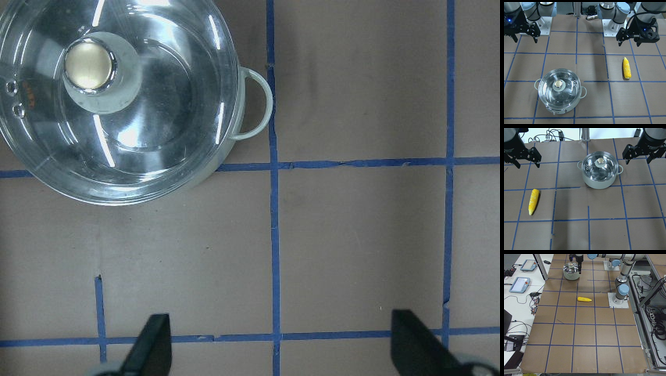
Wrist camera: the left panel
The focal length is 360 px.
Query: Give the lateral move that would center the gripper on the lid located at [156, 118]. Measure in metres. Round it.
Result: 0.12 metres left
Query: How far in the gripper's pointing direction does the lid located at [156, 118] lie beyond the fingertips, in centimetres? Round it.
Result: 27 centimetres
